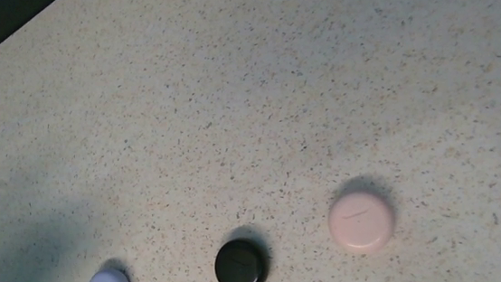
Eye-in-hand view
To place the pink case at (361,218) at the black case at (241,267), the robot would have to move it horizontally to the left in the image.
The answer for where the black case at (241,267) is vertically in the image relative to the pink case at (361,218) is down.
